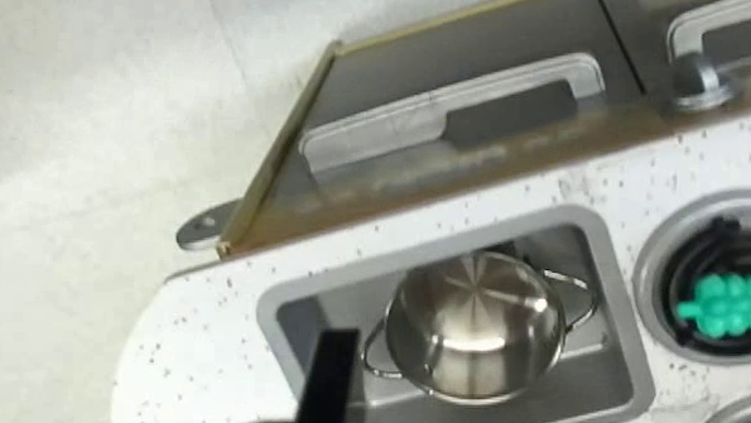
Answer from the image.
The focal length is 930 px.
1. If you set the blue toy next to the pot at (476, 327) on a table, which would be smaller? Format: JSON
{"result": "blue toy"}
2. Could you check if the pot at (476, 327) is to the left or right of the blue toy in this image? Format: JSON
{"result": "left"}
